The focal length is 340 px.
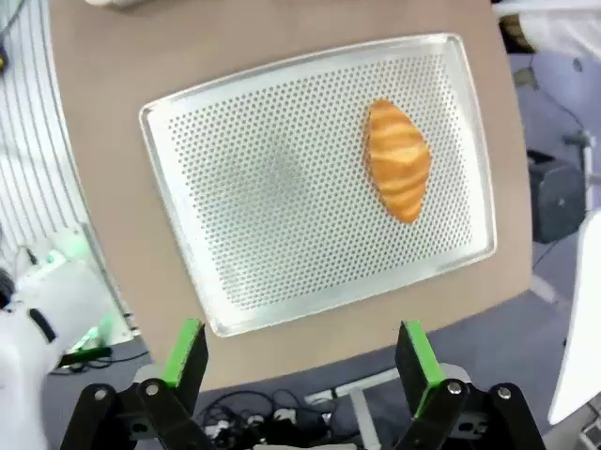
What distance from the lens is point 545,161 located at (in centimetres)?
104.1

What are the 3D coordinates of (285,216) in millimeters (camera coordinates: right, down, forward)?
(-20, -19, 407)

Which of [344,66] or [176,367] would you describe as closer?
[176,367]

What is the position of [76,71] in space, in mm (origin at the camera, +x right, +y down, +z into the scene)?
(-287, -204, 334)

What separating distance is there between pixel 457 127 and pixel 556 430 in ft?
9.151

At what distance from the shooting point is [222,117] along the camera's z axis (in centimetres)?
37.1

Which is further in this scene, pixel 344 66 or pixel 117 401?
pixel 344 66

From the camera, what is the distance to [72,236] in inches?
20.16

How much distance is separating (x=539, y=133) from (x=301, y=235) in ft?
5.072

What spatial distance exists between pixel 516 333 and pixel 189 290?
1.875 meters

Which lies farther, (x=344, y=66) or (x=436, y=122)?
(x=436, y=122)

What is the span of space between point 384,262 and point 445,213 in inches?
4.12

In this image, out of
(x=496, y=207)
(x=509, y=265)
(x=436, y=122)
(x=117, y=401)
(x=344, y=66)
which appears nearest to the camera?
(x=117, y=401)

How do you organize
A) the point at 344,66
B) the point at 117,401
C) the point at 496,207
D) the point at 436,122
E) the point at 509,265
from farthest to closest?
the point at 509,265
the point at 496,207
the point at 436,122
the point at 344,66
the point at 117,401

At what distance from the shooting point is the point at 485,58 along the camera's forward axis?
1.223 feet

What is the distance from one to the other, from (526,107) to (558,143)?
11.40 inches

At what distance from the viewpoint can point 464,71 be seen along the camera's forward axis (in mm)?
371

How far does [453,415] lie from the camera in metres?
0.075

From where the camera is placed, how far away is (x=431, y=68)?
373 mm

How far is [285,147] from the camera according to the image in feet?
1.266

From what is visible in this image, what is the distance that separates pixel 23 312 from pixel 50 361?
0.080 meters

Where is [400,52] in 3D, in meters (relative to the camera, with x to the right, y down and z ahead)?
(0.120, -0.218, 0.365)

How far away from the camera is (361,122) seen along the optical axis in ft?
1.264
